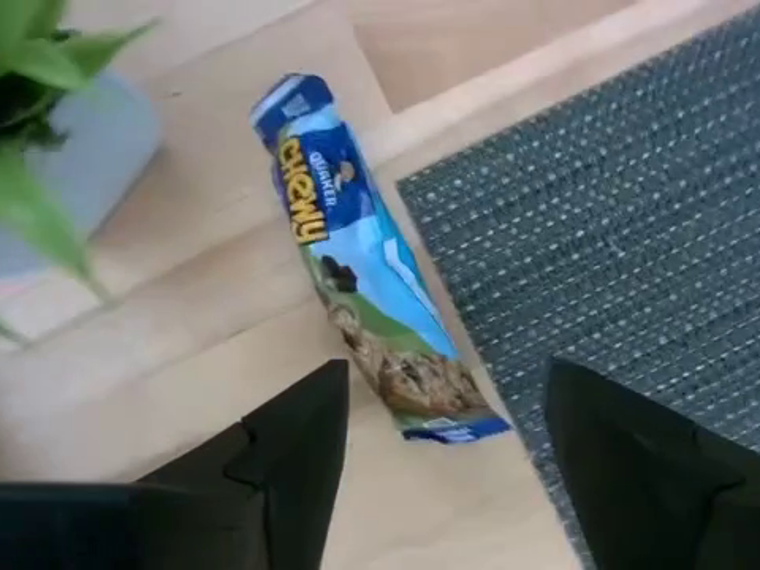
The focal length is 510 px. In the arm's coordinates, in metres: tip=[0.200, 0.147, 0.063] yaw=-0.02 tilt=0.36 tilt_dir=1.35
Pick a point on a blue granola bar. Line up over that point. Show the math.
Blue granola bar: at (371, 323)
Where the gripper would land: (405, 352)
Offset right in the image ≈ -0.010 m
Offset up in the image ≈ 0.009 m
Image right, in the arm's axes = (cos(yaw), sin(yaw)) = (cos(-0.02), sin(-0.02)) = (1.000, -0.020)
Image up, in the arm's axes = (-sin(yaw), cos(yaw)) = (0.020, 1.000)
Move = offset right * image right + offset up * image up = -0.010 * (1.000, -0.020) + 0.009 * (0.020, 1.000) = (-0.010, 0.009) m
Target = tip + move = (0.200, 0.147) + (-0.010, 0.009) = (0.190, 0.156) m
Length of the move = sqrt((-0.010)^2 + 0.009^2) = 0.013 m
Lined up before moving (within 0.02 m)? 0.013 < 0.02, so yes
